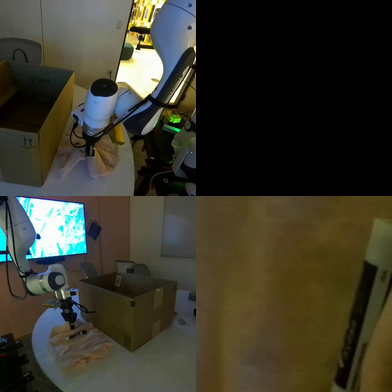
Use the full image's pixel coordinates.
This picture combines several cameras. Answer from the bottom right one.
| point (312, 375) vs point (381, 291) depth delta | 4.8 cm |
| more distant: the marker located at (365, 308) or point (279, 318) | Point (279, 318) |
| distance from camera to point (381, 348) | 15.9 cm |
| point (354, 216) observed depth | 19.1 cm |
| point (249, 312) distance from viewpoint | 22.2 cm |
